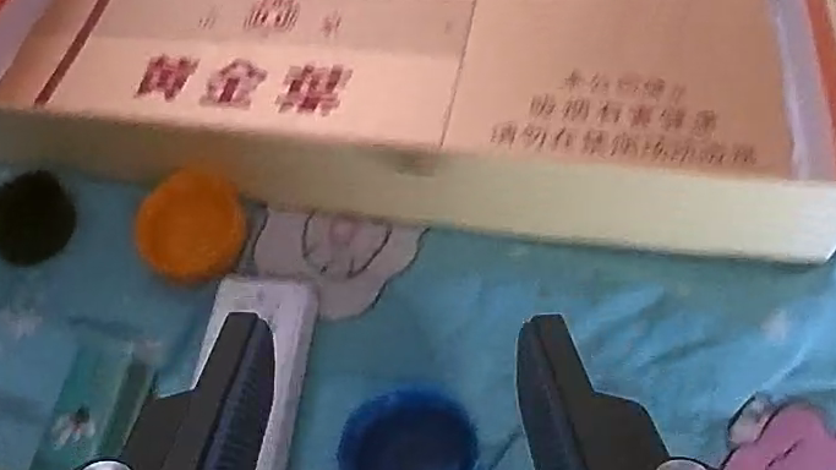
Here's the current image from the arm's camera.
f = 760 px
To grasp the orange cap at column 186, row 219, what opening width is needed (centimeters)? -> 3.1 centimeters or so.
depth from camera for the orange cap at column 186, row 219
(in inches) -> Depth: 8.0 inches.
